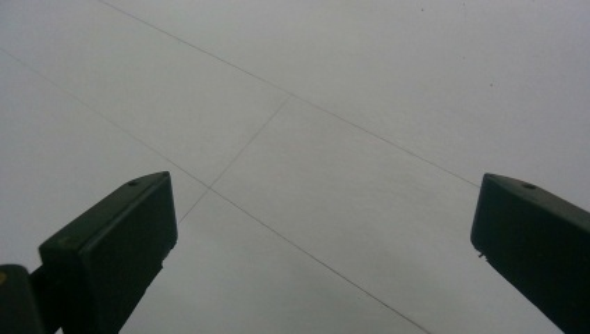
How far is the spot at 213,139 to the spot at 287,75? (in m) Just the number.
0.078
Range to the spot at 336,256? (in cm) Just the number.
17.0
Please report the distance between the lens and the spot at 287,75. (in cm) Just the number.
23.7
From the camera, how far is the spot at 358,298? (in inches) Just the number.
6.3
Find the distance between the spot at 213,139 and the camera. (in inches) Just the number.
8.3
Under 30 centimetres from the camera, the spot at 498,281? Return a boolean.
true
